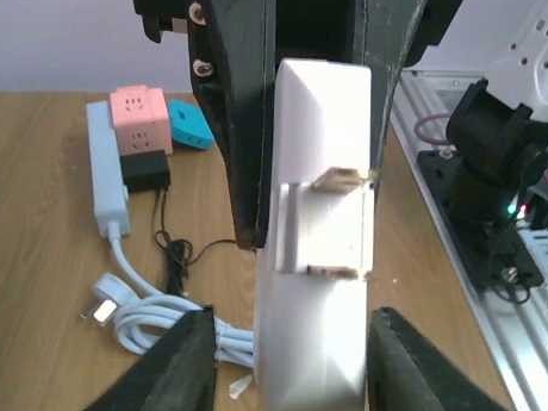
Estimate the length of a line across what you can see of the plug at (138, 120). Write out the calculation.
Actual span ≈ 5.7 cm
Endpoints: (114, 124), (168, 117)
Apparent span = √((168 - 114)² + (124 - 117)²) = 54 px
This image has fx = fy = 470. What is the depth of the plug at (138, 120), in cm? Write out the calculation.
Depth = focal length · actual span / apparent span = 470 · 5.7 / 54 = 49.6 cm
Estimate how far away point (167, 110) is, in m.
0.522
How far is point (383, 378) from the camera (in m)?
0.083
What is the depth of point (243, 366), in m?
0.365
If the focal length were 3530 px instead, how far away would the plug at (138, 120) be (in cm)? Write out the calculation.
Depth = focal length · actual span / apparent span = 3530 · 5.7 / 54 = 372.6 cm
